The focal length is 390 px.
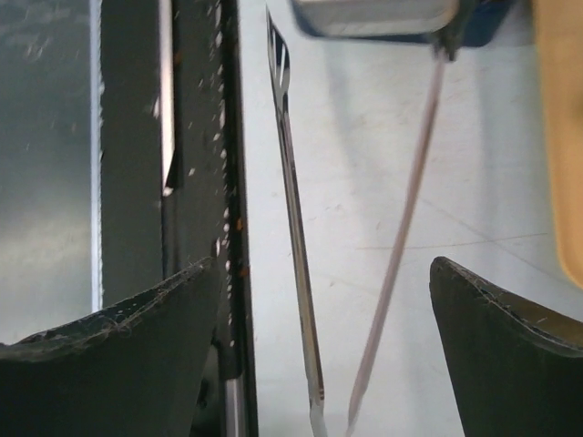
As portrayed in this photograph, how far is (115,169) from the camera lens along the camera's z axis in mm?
375

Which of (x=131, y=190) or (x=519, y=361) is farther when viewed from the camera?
(x=131, y=190)

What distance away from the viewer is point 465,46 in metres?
0.335

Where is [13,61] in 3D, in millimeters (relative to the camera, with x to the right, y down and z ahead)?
(-271, -154, 406)

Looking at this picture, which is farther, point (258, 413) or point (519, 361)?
point (258, 413)

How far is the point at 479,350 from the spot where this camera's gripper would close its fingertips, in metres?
0.065

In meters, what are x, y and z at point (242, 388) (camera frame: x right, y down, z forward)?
(-0.041, 0.146, 0.342)

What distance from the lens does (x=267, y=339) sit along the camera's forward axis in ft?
1.123

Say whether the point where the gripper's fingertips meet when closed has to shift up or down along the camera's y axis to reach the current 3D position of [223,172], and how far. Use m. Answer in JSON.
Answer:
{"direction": "up", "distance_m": 0.060}

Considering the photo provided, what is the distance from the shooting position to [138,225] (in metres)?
0.366

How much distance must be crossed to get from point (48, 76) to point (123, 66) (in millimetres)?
77

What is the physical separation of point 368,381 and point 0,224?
0.368 meters

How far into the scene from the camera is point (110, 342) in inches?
3.18

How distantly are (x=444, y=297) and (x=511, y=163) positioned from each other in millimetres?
248

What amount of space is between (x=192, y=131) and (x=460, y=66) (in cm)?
24.9

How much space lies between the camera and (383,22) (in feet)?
0.357

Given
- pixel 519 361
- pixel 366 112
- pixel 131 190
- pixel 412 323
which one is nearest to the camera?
pixel 519 361

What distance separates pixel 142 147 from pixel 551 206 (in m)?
0.364

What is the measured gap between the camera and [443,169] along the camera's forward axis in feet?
1.080

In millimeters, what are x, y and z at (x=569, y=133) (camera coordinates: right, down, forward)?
(236, -72, 311)

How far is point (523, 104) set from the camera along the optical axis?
322 mm

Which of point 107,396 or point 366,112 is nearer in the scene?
point 107,396

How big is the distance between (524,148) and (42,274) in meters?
0.446

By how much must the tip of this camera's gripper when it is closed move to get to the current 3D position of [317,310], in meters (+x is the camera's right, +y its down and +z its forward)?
(0.011, 0.061, 0.188)

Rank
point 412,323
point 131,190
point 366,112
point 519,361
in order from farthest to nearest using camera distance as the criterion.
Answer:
point 131,190 > point 366,112 > point 412,323 > point 519,361

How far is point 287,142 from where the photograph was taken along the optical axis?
356mm

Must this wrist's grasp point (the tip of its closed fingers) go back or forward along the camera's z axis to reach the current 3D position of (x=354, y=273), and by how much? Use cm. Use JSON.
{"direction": "forward", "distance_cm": 18.5}
